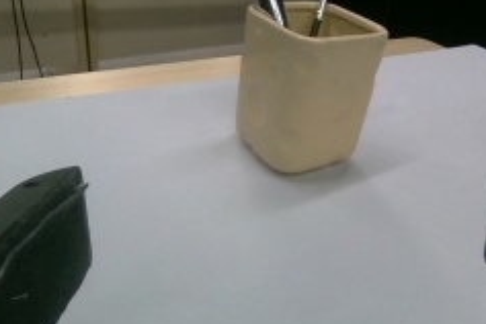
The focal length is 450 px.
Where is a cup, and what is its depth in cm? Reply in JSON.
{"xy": [306, 89], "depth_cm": 29.1}
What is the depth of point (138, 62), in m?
1.62
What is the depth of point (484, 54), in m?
0.65
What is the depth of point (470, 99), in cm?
50.0
